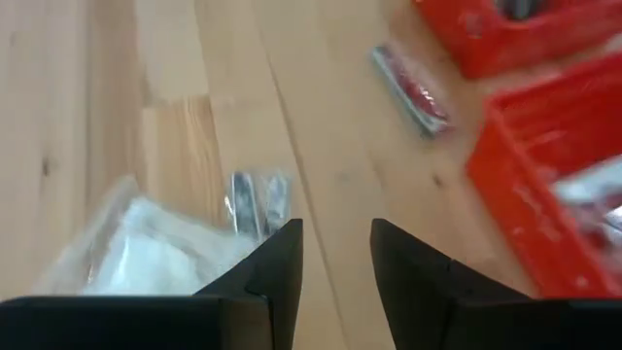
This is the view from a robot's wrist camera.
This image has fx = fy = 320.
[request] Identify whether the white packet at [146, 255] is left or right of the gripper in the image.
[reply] left
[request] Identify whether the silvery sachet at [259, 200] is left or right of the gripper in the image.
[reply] left
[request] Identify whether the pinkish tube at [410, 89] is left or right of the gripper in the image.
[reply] right
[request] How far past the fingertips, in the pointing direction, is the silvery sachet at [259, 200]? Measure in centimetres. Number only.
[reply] 6.8
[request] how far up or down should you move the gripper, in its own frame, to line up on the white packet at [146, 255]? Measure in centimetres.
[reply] down 3.6
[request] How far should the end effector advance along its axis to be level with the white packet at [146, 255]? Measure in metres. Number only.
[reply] 0.040
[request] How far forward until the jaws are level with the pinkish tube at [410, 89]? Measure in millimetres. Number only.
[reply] 114
